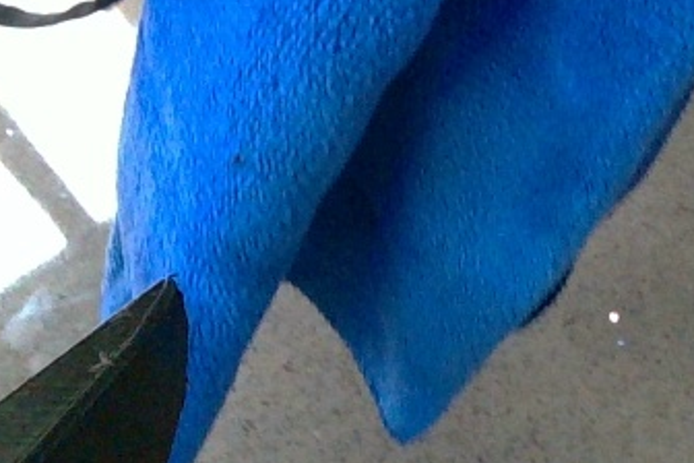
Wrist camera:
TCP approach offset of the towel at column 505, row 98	5.2 centimeters.
